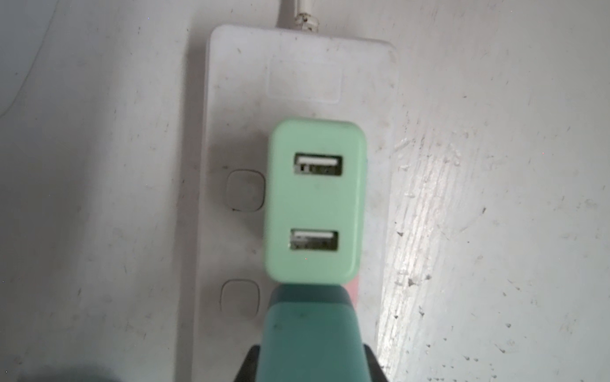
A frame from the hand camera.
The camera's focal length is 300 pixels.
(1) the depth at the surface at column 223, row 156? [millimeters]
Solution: ~117 millimeters.
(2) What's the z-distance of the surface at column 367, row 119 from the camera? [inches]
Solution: ~4.7 inches.
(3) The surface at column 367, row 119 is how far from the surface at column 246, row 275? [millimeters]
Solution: ~76 millimeters.
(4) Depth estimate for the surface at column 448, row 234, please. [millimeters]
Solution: ~158 millimeters.
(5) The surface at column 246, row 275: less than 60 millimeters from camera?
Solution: No.
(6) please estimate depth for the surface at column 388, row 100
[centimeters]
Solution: ~12.0 centimeters.
